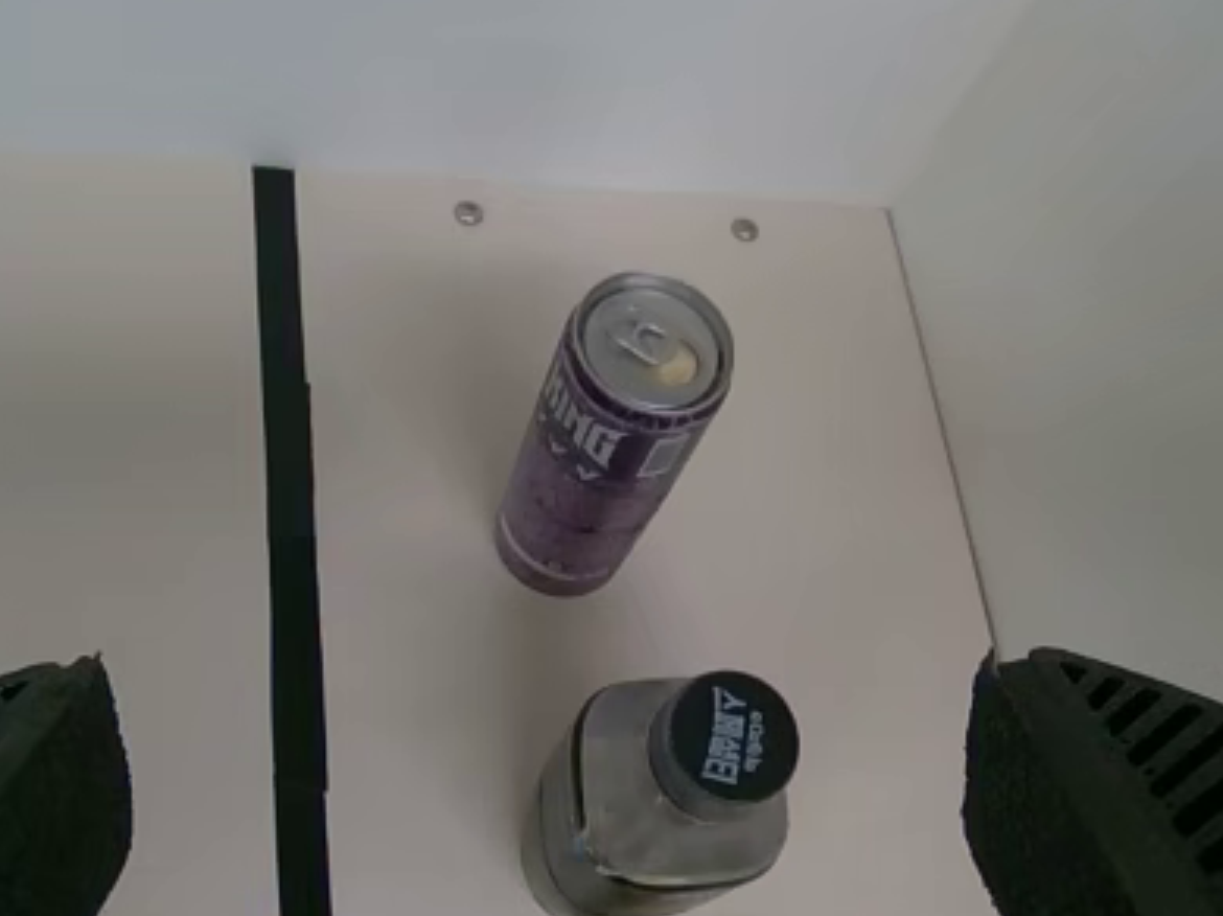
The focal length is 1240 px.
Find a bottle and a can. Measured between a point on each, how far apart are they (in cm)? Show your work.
Bottle: pixel (656, 817), depth ≈ 35.6 cm
Can: pixel (638, 384), depth ≈ 39.4 cm
Difference in the image plane ≈ 13.2 cm
Depth difference = 39.4 − 35.6 = 3.8 cm
Distance = √(difference in the image plane² + depth difference²) = √(13.2² + 3.8²) = 13.7 cm
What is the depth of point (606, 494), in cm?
43.7
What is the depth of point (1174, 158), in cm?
46.0
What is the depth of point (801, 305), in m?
0.62
